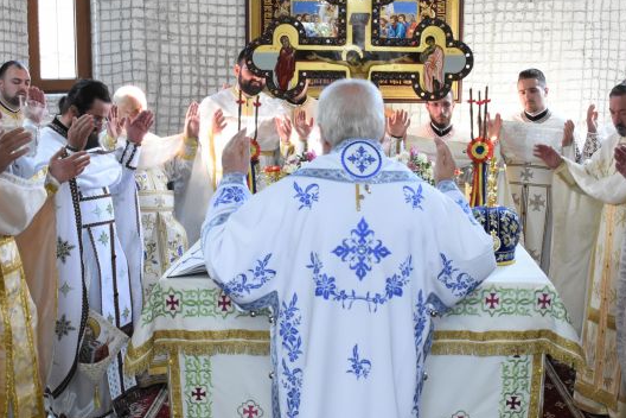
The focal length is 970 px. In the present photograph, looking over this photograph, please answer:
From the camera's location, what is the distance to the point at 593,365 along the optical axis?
5.78 metres

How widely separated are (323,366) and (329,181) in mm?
593

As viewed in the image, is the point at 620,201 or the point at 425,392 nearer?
the point at 425,392

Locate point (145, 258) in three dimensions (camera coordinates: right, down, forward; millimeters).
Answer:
(-1087, 320, 6354)

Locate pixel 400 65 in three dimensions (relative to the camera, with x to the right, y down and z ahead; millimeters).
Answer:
(753, -1231, 8414)

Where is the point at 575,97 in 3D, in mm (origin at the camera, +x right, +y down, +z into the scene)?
(2302, -971, 8496)

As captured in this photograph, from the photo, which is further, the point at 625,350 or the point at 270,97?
the point at 270,97

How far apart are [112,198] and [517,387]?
2.81m

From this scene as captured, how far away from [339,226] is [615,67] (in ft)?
19.7

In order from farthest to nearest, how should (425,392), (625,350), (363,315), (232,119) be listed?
(232,119) → (625,350) → (425,392) → (363,315)

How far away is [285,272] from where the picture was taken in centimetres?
315

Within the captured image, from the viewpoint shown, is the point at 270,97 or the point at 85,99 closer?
the point at 85,99

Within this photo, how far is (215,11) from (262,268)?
5.84 metres

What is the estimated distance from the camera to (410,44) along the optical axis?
841 cm

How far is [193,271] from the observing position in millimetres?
4114

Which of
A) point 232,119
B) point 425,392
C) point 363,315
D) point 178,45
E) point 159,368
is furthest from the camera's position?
point 178,45

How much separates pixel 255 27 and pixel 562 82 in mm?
2750

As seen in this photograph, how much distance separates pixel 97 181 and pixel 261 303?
2565 millimetres

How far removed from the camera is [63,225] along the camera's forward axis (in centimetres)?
535

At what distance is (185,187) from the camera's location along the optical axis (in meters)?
6.92

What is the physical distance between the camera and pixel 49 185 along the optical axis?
420 centimetres

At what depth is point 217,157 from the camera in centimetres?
697

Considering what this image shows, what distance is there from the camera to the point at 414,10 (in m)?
8.44
